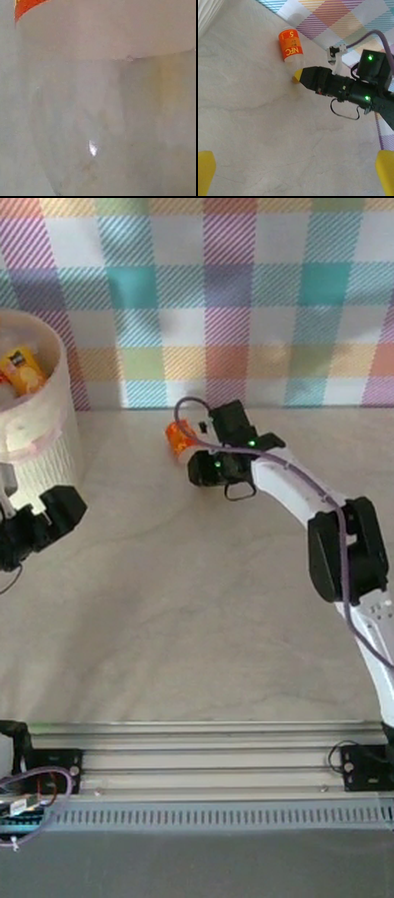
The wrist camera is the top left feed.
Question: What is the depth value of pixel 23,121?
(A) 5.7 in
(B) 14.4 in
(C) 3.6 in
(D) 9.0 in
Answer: A

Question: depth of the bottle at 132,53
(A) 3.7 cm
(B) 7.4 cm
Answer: B

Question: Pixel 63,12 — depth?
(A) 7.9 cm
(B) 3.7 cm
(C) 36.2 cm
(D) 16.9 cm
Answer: A

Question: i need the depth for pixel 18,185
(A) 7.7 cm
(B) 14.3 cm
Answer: B

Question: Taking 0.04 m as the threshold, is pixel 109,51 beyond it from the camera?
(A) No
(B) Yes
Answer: B

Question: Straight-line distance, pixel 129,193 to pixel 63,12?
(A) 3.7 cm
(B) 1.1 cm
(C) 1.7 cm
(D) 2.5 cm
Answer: A

